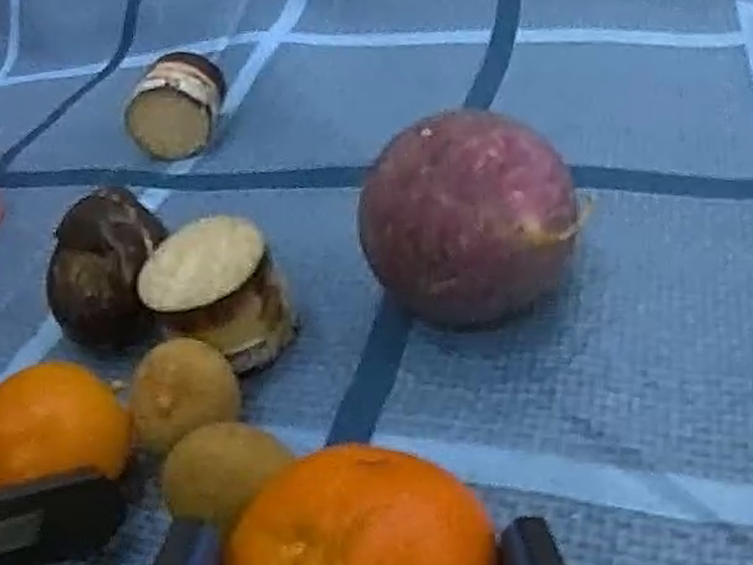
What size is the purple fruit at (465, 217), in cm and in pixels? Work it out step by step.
True span: about 4.9 cm
Edge pixels: (371, 268), (565, 164)
Apparent span = sqrt((565 - 371)^2 + (268 - 164)^2) = 220 px
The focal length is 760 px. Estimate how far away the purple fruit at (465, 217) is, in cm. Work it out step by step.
Depth = focal length * true span / apparent span = 760 * 4.9 / 220 = 16.9 cm
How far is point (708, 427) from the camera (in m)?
0.147
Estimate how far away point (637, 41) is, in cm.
26.8
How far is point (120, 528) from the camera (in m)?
0.163
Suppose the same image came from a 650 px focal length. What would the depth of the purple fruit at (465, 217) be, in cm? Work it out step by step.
Depth = focal length * true span / apparent span = 650 * 4.9 / 220 = 14.5 cm
